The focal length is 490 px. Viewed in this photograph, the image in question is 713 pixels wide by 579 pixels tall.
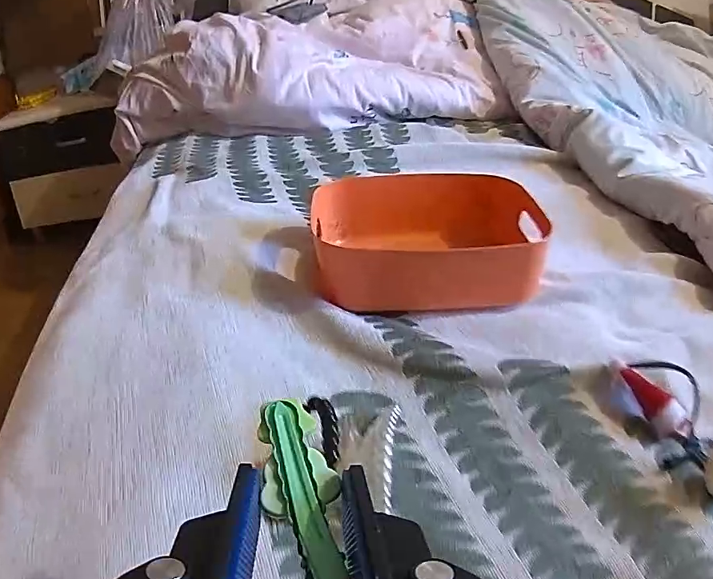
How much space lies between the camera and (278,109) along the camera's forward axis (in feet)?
2.461

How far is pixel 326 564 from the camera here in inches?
3.92

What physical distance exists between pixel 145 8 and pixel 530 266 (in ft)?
3.653

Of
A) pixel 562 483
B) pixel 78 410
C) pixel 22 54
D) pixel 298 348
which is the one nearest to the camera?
pixel 562 483

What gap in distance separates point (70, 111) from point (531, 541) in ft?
4.631

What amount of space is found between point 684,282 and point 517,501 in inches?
14.19

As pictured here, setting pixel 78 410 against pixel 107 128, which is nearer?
pixel 78 410

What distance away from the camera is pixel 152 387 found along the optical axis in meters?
0.314

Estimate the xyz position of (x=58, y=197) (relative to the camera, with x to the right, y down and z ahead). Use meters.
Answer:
(-0.871, -0.305, 1.271)

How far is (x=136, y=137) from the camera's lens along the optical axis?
82.8cm

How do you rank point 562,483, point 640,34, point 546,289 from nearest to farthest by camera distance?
1. point 562,483
2. point 546,289
3. point 640,34

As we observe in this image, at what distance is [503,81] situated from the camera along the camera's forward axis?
0.903 meters

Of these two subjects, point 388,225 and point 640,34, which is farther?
point 640,34

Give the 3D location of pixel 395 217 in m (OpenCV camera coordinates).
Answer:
(0.040, -0.074, 0.498)

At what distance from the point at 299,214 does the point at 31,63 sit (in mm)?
1433

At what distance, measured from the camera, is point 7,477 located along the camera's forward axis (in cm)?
25.4

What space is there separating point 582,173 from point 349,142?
378mm

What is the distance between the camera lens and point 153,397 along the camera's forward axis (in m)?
0.307

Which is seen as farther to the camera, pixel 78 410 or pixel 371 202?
pixel 371 202

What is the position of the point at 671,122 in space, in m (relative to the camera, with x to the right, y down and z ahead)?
(0.804, -0.444, 1.018)

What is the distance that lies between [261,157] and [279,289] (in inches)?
13.55

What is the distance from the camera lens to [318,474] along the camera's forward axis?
119mm

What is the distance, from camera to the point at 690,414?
28.6 centimetres
